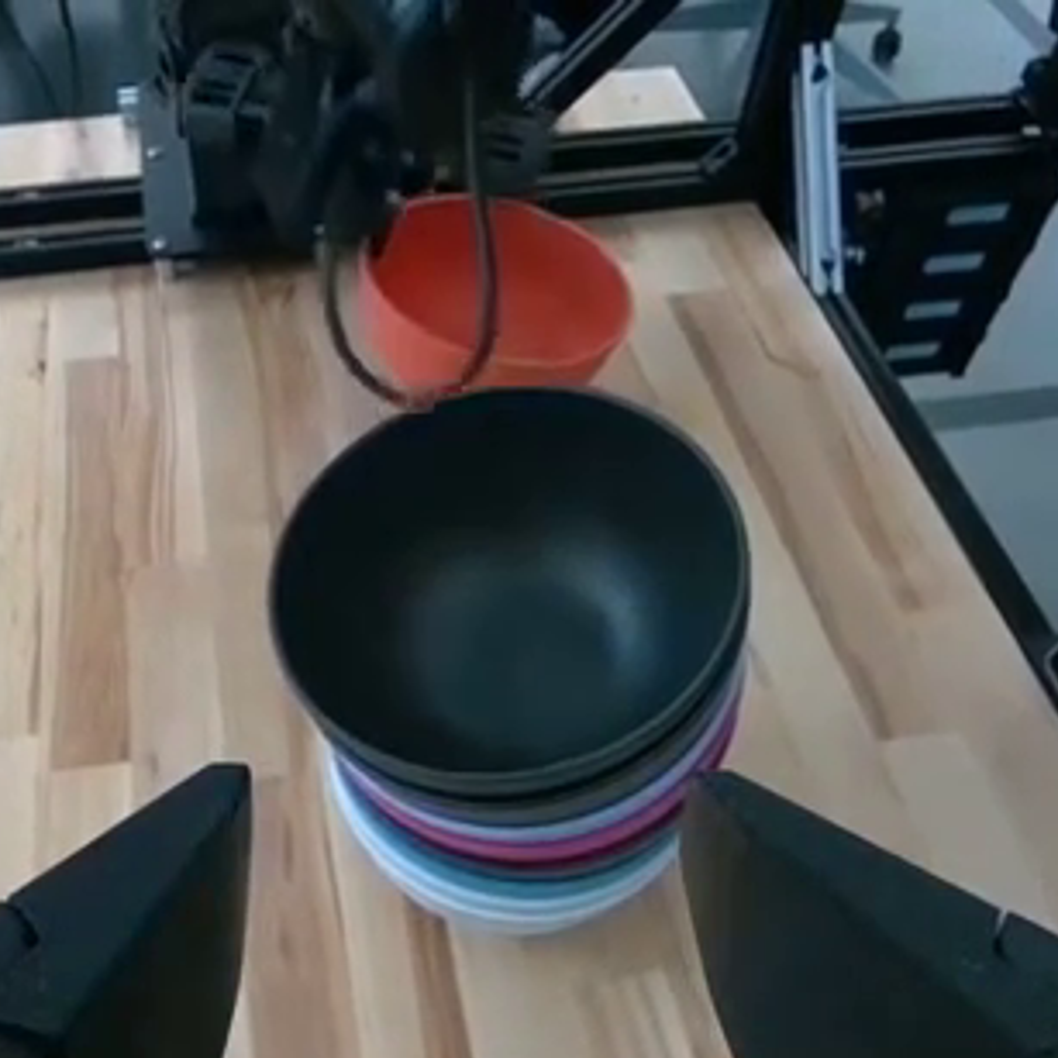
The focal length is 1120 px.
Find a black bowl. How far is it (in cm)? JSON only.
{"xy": [511, 539], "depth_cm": 40.2}
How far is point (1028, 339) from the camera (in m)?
2.048
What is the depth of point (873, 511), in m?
0.623
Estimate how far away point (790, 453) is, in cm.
65.0
